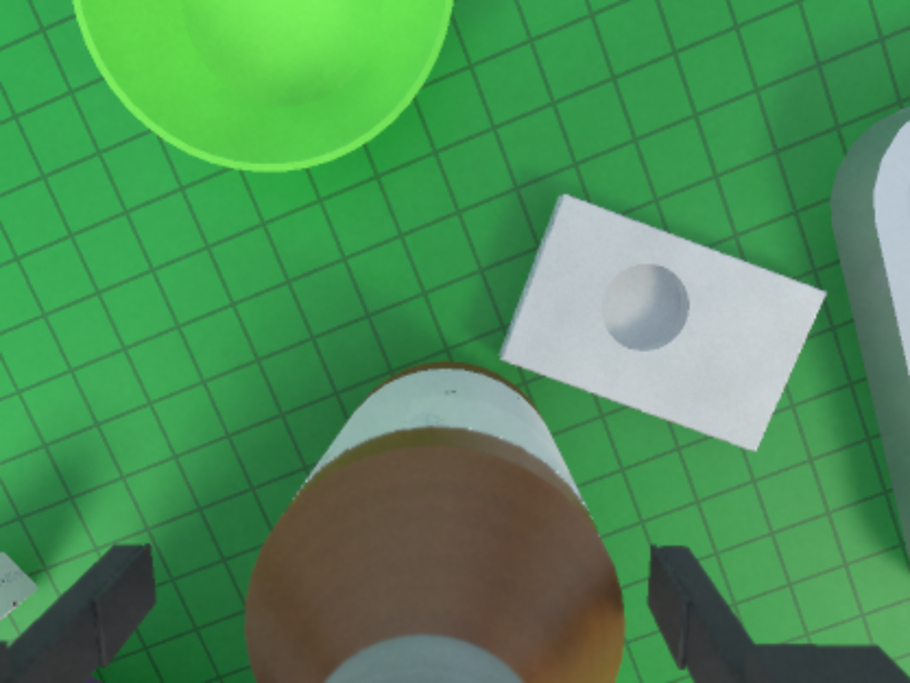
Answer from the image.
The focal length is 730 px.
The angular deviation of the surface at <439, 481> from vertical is 34°.
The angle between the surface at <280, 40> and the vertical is 90°.
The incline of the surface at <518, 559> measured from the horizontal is 56°.
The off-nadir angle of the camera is 6°.
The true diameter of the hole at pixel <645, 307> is 0.02m.
